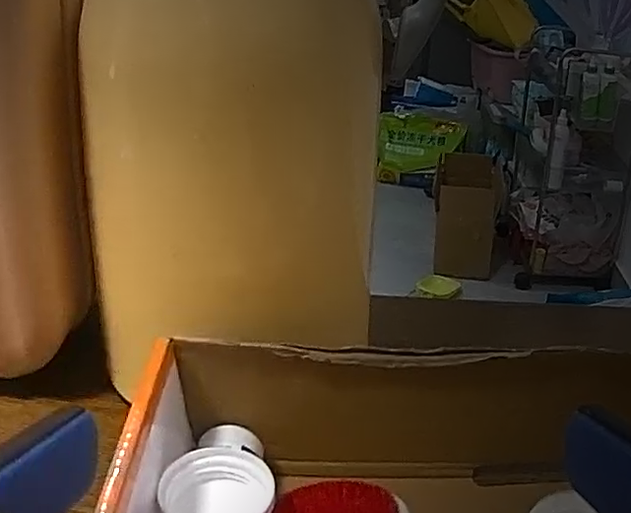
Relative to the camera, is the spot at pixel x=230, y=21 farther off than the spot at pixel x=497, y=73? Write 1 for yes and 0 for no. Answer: 0
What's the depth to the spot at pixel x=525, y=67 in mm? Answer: It's about 2153mm away.
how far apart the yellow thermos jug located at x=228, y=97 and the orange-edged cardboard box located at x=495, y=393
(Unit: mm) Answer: Around 164mm, point to point.
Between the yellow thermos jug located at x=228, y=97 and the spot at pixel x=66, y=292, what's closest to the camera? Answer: I'd say the yellow thermos jug located at x=228, y=97.
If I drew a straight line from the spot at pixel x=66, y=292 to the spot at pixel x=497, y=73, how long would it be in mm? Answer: That's roughly 2324mm.
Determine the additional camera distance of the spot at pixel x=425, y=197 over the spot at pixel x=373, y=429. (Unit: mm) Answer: Roughly 2315mm farther from the camera.
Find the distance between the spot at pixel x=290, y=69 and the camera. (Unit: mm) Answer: It's roughly 289mm from the lens.
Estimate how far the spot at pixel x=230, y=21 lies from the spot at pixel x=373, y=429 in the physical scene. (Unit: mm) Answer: The distance is about 179mm.
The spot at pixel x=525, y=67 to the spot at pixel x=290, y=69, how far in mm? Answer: I get 2040mm.
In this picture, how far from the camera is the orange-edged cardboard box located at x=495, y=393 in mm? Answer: Looks like 301mm.
